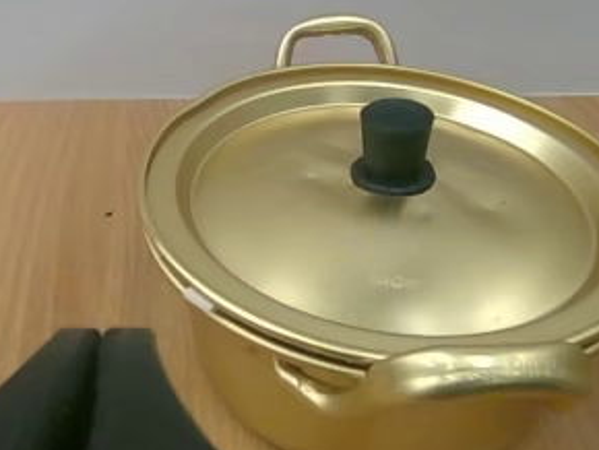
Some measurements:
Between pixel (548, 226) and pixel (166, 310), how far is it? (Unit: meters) It comes to 0.149 meters.
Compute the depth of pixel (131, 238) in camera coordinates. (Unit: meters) Around 0.364 meters.
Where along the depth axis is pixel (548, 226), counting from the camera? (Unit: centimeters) Roughly 26.8 centimeters.
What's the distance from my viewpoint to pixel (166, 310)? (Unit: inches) That's 12.9 inches.
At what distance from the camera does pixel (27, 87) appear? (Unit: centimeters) Somewhere near 45.8 centimeters.
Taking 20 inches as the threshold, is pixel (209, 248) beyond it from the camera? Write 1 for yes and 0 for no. 0
